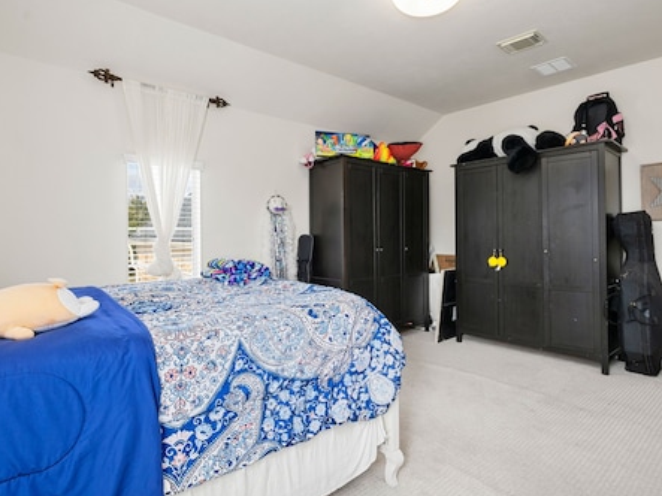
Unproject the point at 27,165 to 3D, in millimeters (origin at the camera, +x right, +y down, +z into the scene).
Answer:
(-2122, -588, 2803)

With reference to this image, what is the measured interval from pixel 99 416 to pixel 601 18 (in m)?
3.69

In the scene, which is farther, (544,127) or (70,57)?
(544,127)

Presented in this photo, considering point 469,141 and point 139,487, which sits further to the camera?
point 469,141

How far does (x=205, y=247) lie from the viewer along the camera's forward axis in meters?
3.64

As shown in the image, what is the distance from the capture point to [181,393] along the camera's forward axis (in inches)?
52.3

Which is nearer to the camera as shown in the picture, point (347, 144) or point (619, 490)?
point (619, 490)

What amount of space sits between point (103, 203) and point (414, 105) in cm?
338

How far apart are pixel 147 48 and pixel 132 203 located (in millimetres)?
1203

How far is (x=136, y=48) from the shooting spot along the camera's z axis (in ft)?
9.42

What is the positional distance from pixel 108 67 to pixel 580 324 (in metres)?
4.40

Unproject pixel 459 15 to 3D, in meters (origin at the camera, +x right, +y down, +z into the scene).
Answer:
(0.90, -1.62, 2.67)

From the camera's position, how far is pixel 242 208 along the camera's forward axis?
388 centimetres

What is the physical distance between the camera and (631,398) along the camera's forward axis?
2.83 m

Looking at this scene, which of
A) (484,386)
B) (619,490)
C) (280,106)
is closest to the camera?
(619,490)

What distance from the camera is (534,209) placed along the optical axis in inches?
145

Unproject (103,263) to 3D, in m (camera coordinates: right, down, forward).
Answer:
(-1.78, 0.12, 3.15)

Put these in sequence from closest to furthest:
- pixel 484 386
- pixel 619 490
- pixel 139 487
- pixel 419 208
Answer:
pixel 139 487
pixel 619 490
pixel 484 386
pixel 419 208

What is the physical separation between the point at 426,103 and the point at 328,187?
1.60 metres

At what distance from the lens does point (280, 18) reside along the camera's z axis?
2730 millimetres

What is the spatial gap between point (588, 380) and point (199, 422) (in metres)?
3.13

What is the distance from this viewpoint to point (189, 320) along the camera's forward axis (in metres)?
1.56

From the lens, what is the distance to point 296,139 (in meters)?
4.25
